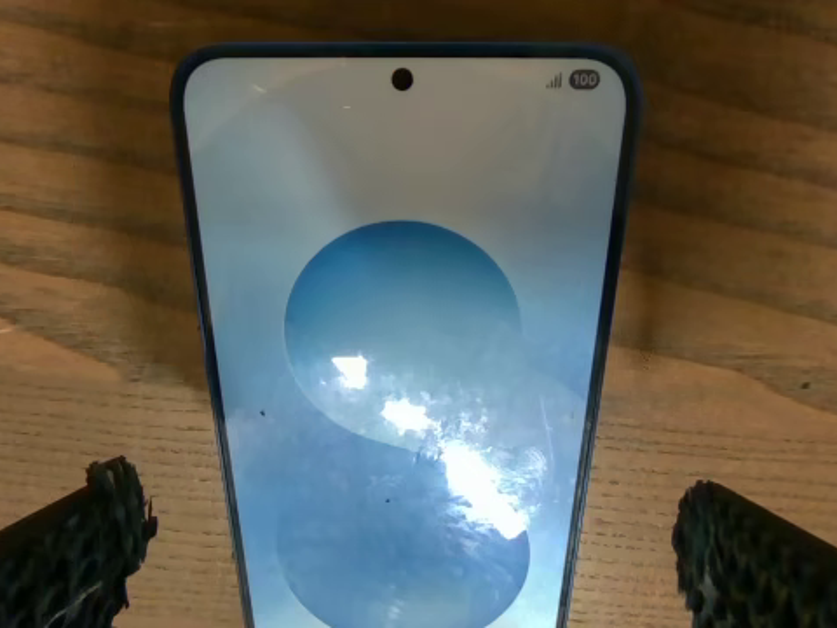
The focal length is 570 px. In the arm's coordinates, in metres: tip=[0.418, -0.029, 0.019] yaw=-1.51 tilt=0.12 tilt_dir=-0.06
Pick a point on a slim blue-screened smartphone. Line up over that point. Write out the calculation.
Slim blue-screened smartphone: at (403, 351)
Going straight down, the gripper lands at: (405, 450)
Gap right in the picture ≈ 0.000 m
Gap up in the picture ≈ 0.021 m
Picture right, in the arm's axes = (cos(yaw), sin(yaw)) = (cos(-1.51), sin(-1.51)) = (0.061, -0.998)
Picture up, in the arm's axes = (-sin(yaw), cos(yaw)) = (0.998, 0.061)
Move = gap right × picture right + gap up × picture up = 0.000 × (0.061, -0.998) + 0.021 × (0.998, 0.061) = (0.021, 0.001) m
Target = tip + move = (0.418, -0.029) + (0.021, 0.001) = (0.439, -0.028) m
Distance to move = √(0.021² + 0.001²) = 0.021 m
Lined up before the move (within 0.02 m)? 0.021 ≥ 0.02, so no
